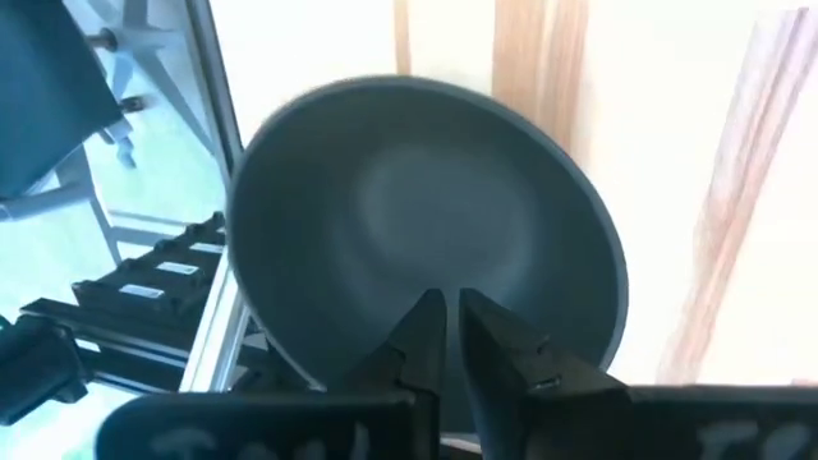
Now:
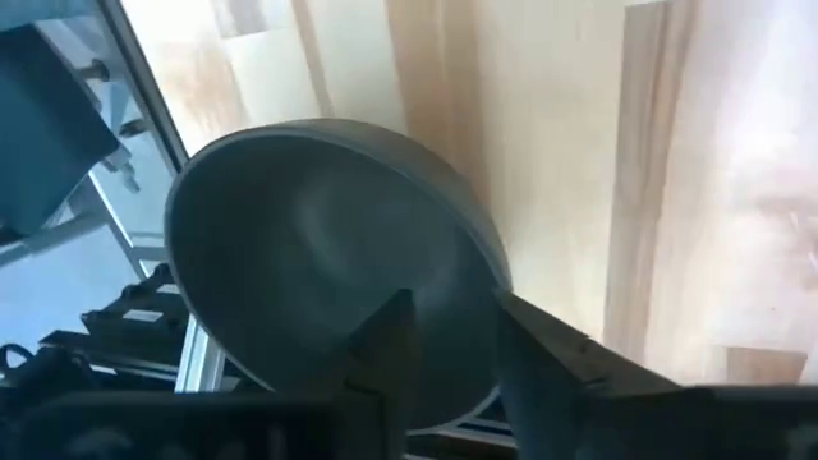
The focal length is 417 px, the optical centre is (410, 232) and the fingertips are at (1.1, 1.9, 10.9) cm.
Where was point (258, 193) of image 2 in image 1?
[329, 163]
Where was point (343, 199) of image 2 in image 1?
[412, 180]
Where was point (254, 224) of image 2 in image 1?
[316, 197]
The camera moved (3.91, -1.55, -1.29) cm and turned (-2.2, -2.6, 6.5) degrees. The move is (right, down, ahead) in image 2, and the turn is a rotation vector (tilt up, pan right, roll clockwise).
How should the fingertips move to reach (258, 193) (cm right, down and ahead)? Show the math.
Match in image 1: (329, 163)
Lens distortion: small
Corrected for the turn = (329, 163) rotated by (2.2, 2.6, -6.5) degrees = (340, 156)
Disparity in x = 340 - 258 = 82 px
Pixels from centre = 340 - 410 = -70 px
Depth = (focal length * move right - pixels from centre * move ahead) / disparity = (417 * 3.91 - (-70) * (-1.29)) / 82 = (1630.47 - 90.3) / 82 = 1540.17 / 82 = 18.8 cm
Right of the camera = (x - centre x) * depth / focal length = (258 - 410) * 18.8 / 417 = -6.9 cm
Down from the camera = (y - centre y) * depth / focal length = (193 - 232) * 18.8 / 417 = -1.8 cm
Offset = (right, down, depth) - fingertips = (-6.9, -1.8, 18.8) - (1.1, 1.9, 10.9) = (-8.0, -3.7, 7.9) cm
Is that point where the fingertips would close? no
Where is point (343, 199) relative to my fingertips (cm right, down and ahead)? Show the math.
Match in image 1: (412, 180)
Lens distortion: small
Corrected for the turn = (412, 180) rotated by (2.2, 2.6, -6.5) degrees = (424, 163)
Disparity in x = 424 - 343 = 81 px
Pixels from centre = 424 - 410 = 14 px
Depth = (focal length * move right - pixels from centre * move ahead) / disparity = (417 * 3.91 - 14 * (-1.29)) / 81 = (1630.47 - (-18.06)) / 81 = 1648.53 / 81 = 20.4 cm
Right of the camera = (x - centre x) * depth / focal length = (343 - 410) * 20.4 / 417 = -3.3 cm
Down from the camera = (y - centre y) * depth / focal length = (199 - 232) * 20.4 / 417 = -1.6 cm
Offset = (right, down, depth) - fingertips = (-3.3, -1.6, 20.4) - (1.1, 1.9, 10.9) = (-4.4, -3.5, 9.5) cm
Is that point where the fingertips would close? no
